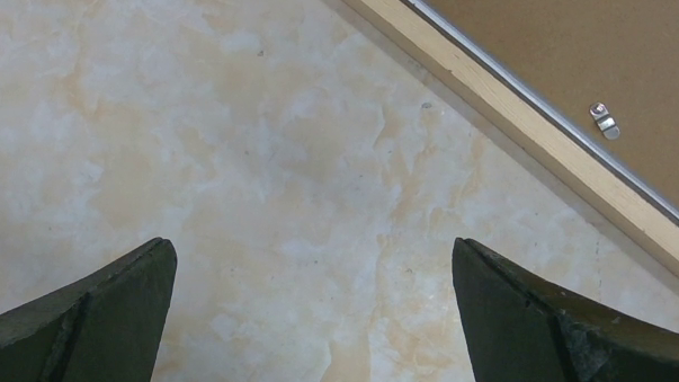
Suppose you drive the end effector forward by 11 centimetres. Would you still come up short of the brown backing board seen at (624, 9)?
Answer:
Yes
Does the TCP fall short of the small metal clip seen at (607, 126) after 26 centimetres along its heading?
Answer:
No
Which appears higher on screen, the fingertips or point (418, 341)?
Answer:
The fingertips are higher in the camera image.
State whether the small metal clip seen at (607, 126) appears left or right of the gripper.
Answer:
Aligning the TCP with the small metal clip seen at (607, 126) requires a shift to the right.
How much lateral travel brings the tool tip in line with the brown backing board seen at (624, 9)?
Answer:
To line the gripper up with the brown backing board seen at (624, 9), it needs to move 17 centimetres right.
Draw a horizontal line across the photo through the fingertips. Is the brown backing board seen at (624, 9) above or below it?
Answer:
The brown backing board seen at (624, 9) appears above the fingertips in the photo.
